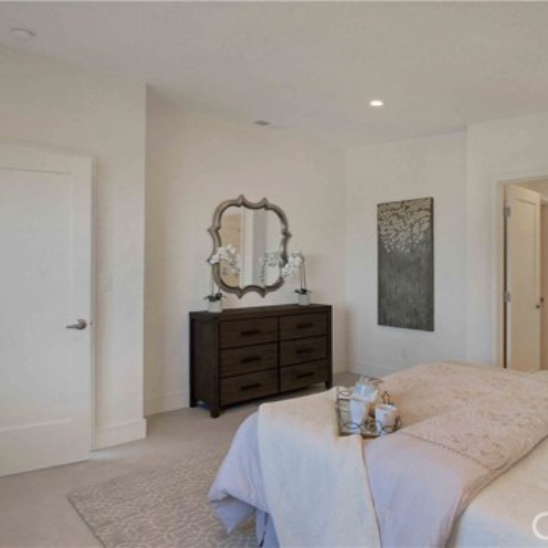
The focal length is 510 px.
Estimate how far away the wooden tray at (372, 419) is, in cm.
195.2
